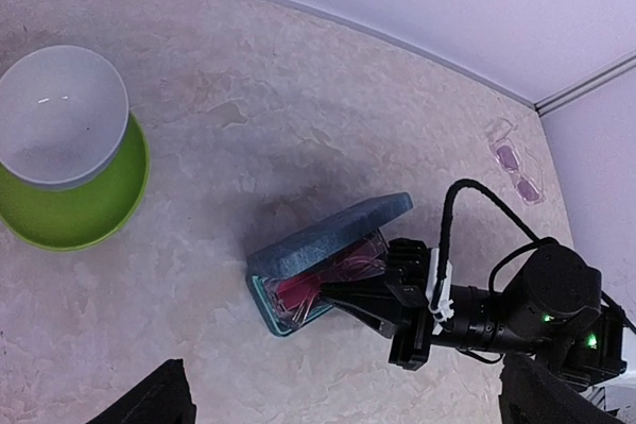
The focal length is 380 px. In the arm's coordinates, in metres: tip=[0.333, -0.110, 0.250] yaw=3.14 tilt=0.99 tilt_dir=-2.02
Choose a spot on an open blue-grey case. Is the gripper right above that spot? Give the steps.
Open blue-grey case: at (329, 238)
Where the gripper would land: (187, 351)
Gap right in the picture ≈ 0.090 m
Gap up in the picture ≈ 0.094 m
Picture right, in the arm's axes = (cos(yaw), sin(yaw)) = (cos(3.14), sin(3.14)) = (-1.000, 0.002)
Picture up, in the arm's axes = (-sin(yaw), cos(yaw)) = (-0.002, -1.000)
Move = gap right · picture right + gap up · picture up = 0.090 · (-1.000, 0.002) + 0.094 · (-0.002, -1.000) = (-0.090, -0.094) m
Goal = tip + move = (0.333, -0.110) + (-0.090, -0.094) = (0.243, -0.204) m
Distance to move = √((-0.090)² + (-0.094)²) = 0.130 m
Lined up (within 0.02 m)? 0.130 ≥ 0.02, so no
